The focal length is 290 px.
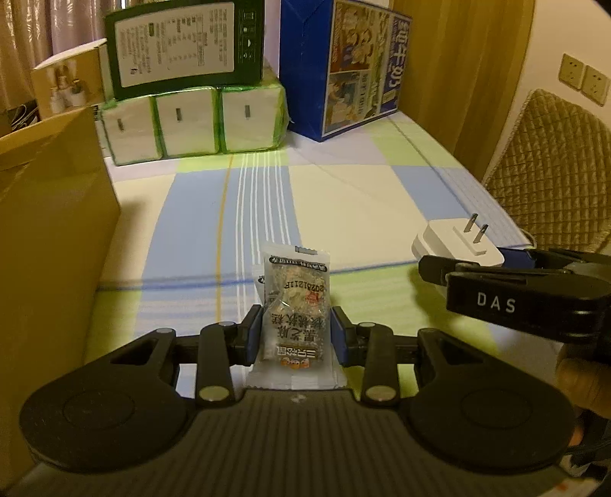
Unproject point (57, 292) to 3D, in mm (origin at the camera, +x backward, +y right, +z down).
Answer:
(-142, -166, 34)

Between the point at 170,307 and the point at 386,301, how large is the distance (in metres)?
0.177

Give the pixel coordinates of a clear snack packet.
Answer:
[296,306]

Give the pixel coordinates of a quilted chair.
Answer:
(554,161)

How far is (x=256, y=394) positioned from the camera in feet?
0.198

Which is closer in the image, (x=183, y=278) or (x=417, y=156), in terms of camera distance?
(x=183, y=278)

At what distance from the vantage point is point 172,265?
23.8cm

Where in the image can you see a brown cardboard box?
(50,249)

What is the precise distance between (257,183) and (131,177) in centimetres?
17.6

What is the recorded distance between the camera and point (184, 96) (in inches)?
12.05

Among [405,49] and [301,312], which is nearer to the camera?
[301,312]

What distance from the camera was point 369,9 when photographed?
1.038 ft

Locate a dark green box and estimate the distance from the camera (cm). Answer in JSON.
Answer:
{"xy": [183, 46], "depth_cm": 26.4}

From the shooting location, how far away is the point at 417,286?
0.238 metres

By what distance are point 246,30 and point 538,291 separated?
0.364 meters

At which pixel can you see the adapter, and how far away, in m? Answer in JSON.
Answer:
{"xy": [456, 245], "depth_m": 0.179}

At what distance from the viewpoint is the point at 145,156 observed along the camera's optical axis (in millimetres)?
351

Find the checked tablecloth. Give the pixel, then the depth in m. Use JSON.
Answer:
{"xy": [344, 199], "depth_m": 0.318}

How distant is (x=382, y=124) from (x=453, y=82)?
318 mm

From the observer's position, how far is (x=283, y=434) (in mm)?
48

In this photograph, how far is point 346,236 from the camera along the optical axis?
27.7 cm

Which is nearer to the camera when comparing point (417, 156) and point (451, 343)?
point (451, 343)

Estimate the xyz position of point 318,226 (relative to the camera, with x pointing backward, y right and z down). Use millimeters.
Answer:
(-285, 20, -16)
